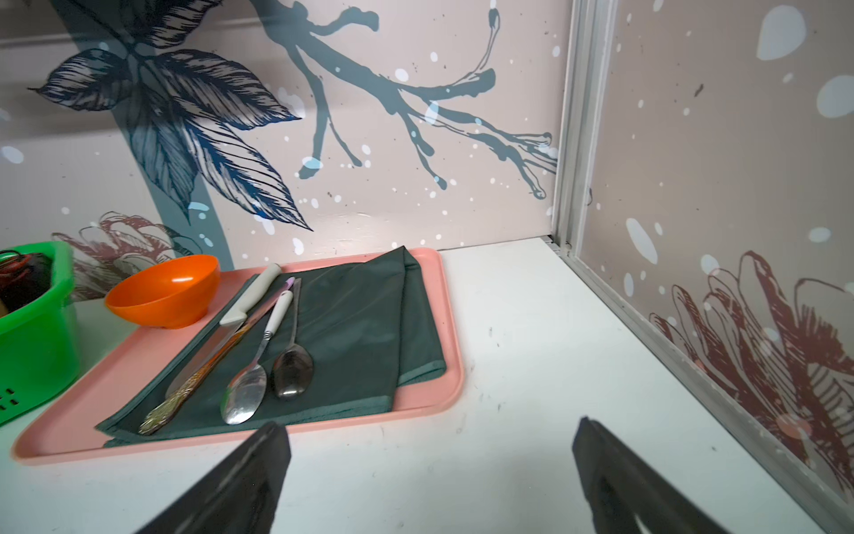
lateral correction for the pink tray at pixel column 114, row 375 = Left
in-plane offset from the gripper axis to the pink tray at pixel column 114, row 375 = Left: 13.1 inches, then down: 5.9 inches
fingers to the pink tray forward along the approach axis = 6.6 inches
